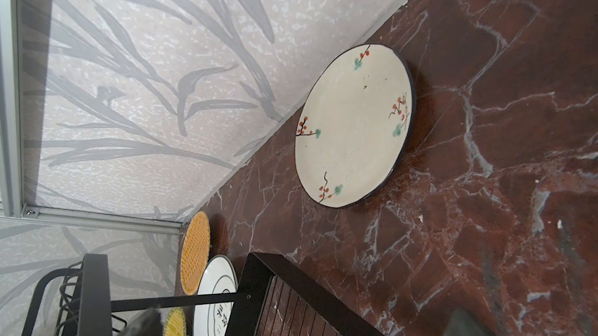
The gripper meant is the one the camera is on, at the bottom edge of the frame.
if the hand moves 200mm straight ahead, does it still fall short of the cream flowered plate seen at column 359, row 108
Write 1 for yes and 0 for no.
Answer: 1
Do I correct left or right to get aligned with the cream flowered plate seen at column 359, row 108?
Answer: The side of the gripper that the cream flowered plate seen at column 359, row 108 is on is the right.
